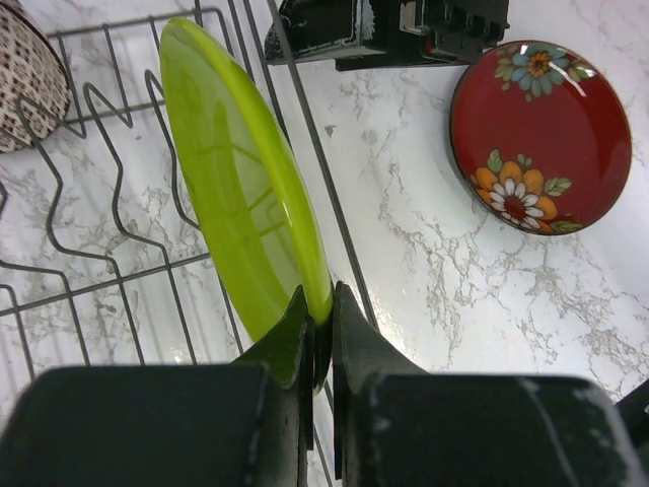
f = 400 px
How far back from the lens is the lime-green round plate at pixel column 238, row 193?
18.5 centimeters.
How far off is the point at column 138, row 118 from whoever took this picture?
28.4 centimeters.
Give me the range from the camera to the point at column 156, row 287.
27.3 centimeters.
Please compute the straight-line distance between the point at column 421, row 90 and the point at column 156, row 287.
25.2 centimeters.
50 centimeters: is the point at column 360, row 129 farther than that from the camera? Reply YES or NO.
NO.
What's the camera depth reading for the point at column 408, row 355?
29.4 centimeters.
Determine whether the point at column 385, row 238 is positioned at a distance of less than 18 centimeters from the camera. Reply YES or NO.
NO.
